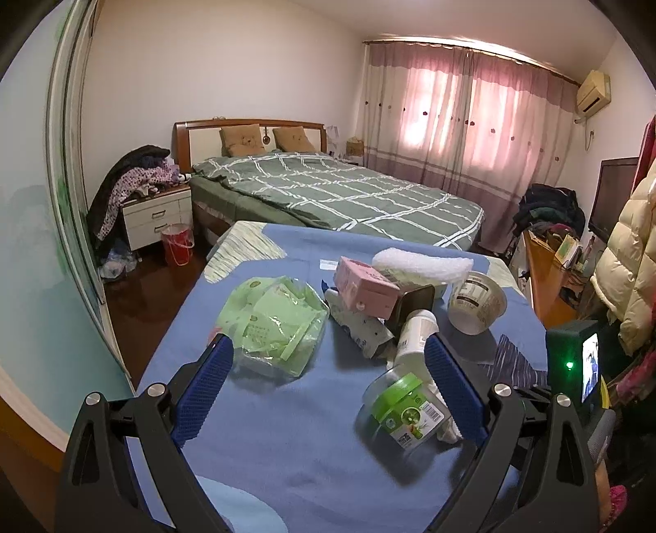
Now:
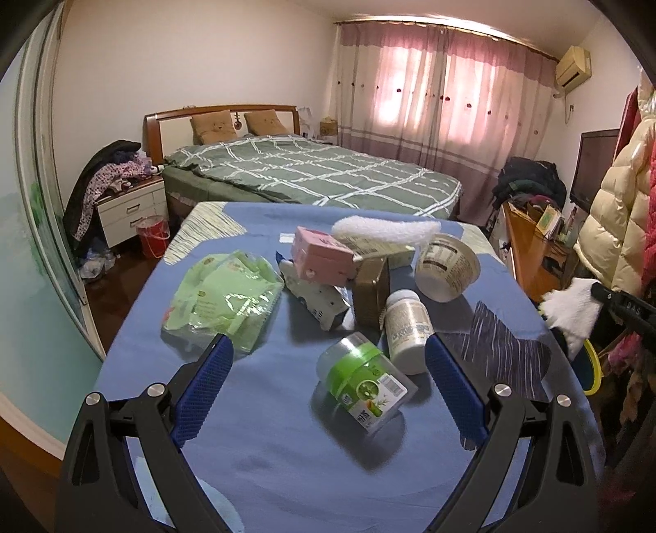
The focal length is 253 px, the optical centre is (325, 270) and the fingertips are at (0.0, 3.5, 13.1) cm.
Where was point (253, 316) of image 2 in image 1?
[304, 343]
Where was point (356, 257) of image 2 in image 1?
[401, 292]
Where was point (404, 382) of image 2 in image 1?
[441, 409]
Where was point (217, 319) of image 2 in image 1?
[270, 344]
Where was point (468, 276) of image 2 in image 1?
[495, 312]
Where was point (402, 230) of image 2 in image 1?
[439, 267]
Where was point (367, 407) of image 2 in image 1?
[409, 430]
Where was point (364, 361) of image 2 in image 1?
[408, 391]
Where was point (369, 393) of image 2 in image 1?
[412, 418]
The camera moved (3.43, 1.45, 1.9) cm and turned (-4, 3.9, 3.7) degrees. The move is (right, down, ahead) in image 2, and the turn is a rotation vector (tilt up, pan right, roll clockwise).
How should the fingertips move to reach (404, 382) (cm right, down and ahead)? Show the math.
Same point in image 1: (441, 409)
Lens distortion: too large to triangulate
Depth ≈ 16.7 cm
Right of the camera ≈ 5.8 cm
Down from the camera ≈ 8.3 cm
Offset = (right, down, depth) - fingertips = (5.8, 8.3, 16.7) - (0.0, 3.5, 13.1) = (5.8, 4.8, 3.6) cm
Between the fingers? no
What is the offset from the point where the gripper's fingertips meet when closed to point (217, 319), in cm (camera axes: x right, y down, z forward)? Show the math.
Same point in image 1: (270, 344)
Lens distortion: too large to triangulate
Depth ≈ 21.7 cm
Right of the camera ≈ -10.1 cm
Down from the camera ≈ 4.6 cm
Offset = (right, down, depth) - fingertips = (-10.1, 4.6, 21.7) - (0.0, 3.5, 13.1) = (-10.1, 1.1, 8.6) cm
Between the fingers? no
